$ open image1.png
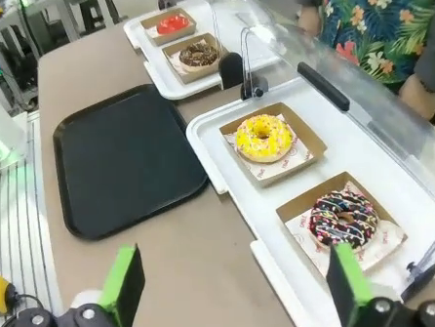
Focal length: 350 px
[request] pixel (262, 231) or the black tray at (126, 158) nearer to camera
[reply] pixel (262, 231)
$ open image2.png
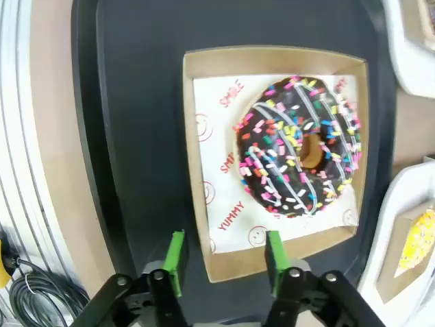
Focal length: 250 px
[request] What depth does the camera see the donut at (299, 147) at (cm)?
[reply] about 14.1 centimeters
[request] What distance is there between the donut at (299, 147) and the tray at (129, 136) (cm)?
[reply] about 10.7 centimeters
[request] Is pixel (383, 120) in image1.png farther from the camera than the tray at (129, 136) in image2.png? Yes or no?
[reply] yes
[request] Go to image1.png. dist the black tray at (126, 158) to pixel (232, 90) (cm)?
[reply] about 26.0 centimeters
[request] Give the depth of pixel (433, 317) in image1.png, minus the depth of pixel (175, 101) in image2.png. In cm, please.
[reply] -7.6 centimeters
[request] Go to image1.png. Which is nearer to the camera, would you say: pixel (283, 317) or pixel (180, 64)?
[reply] pixel (283, 317)
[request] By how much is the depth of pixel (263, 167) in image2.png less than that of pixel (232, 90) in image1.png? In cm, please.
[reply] 57.9 centimeters
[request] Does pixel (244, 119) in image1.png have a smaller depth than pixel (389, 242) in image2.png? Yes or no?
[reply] no
